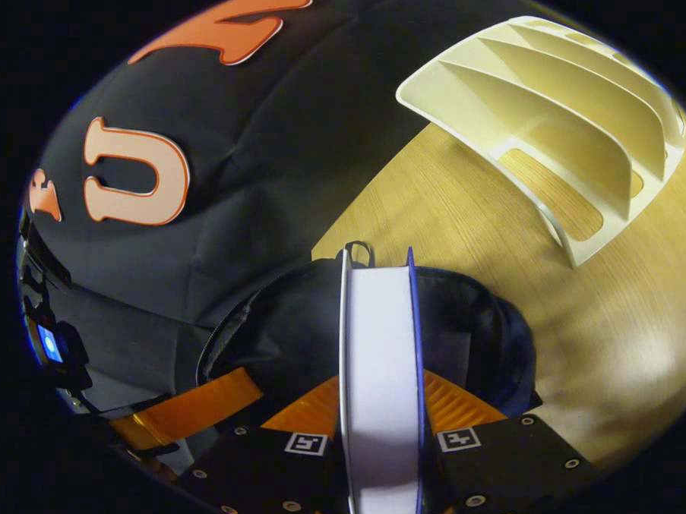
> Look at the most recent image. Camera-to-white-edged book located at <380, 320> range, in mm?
125
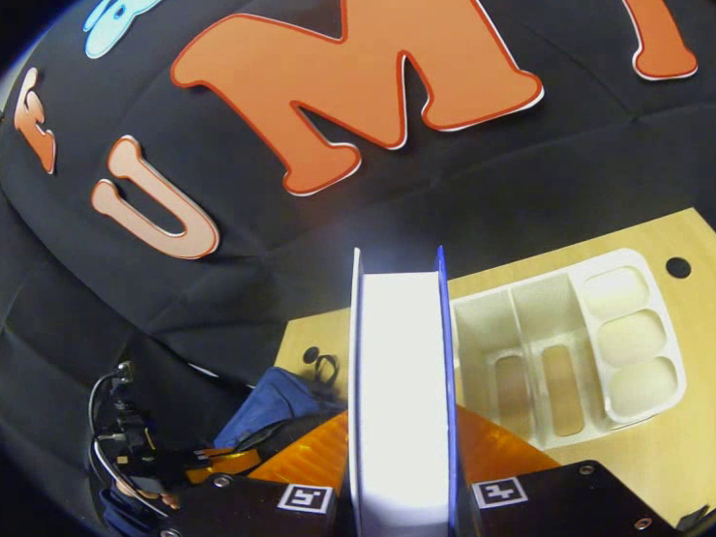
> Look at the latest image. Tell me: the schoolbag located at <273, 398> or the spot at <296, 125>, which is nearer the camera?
spot at <296, 125>
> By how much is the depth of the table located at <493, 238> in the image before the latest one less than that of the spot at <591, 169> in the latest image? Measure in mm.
57
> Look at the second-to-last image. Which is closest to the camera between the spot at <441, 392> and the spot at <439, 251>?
spot at <441, 392>
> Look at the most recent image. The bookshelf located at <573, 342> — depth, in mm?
388
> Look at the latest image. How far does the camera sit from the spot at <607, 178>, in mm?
321
